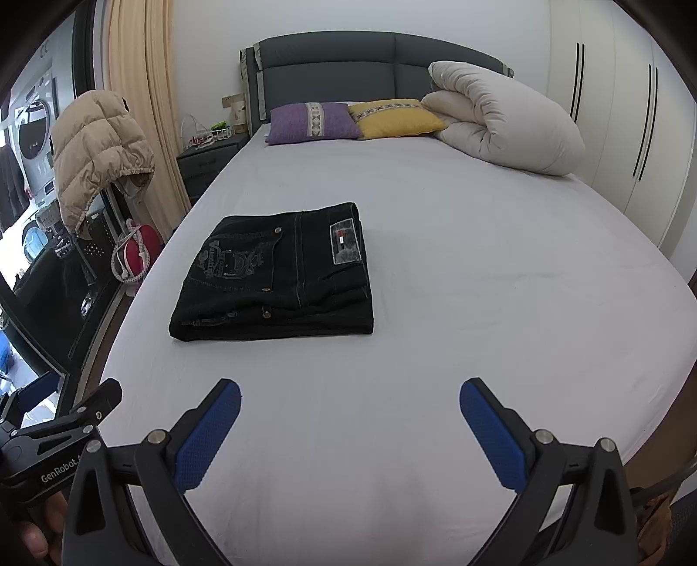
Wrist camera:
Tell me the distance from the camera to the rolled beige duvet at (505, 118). 0.674 m
